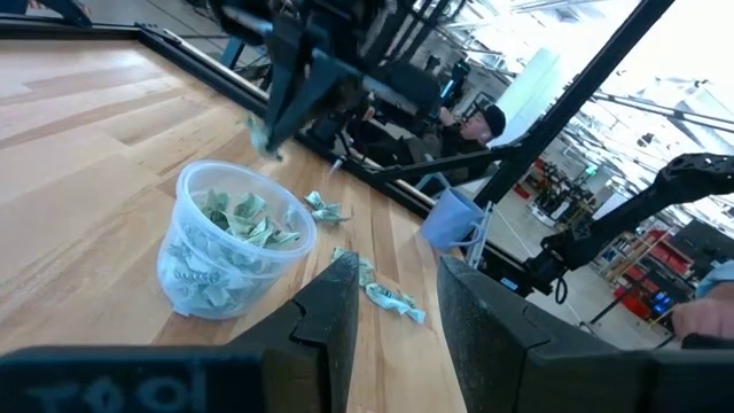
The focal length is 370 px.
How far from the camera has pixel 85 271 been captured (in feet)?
0.830

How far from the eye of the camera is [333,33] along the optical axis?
26.7 cm

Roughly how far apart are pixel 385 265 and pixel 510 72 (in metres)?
4.328

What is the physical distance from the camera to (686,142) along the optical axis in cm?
398.9

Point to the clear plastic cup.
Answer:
(224,258)

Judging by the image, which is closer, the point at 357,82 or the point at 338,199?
the point at 357,82

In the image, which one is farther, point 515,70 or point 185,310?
point 515,70

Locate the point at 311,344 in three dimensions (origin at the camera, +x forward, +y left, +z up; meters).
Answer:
(0.060, 0.009, -0.022)

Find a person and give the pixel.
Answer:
[476, 127]

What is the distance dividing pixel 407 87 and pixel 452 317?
0.197m

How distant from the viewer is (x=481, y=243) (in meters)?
0.771

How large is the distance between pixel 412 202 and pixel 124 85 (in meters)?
0.544

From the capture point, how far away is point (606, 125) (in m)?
4.241

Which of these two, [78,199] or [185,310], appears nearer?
[185,310]

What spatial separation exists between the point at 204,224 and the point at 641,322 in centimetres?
480.2

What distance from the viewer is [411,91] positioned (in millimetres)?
260

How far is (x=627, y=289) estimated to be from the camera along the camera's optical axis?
380.5 centimetres

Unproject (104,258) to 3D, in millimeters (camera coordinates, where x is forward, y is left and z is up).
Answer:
(270, 194, -35)

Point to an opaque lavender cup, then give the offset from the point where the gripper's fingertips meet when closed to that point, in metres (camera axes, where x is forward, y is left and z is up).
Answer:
(455, 218), offset (0.579, -0.150, 0.004)

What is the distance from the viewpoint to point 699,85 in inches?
150.89
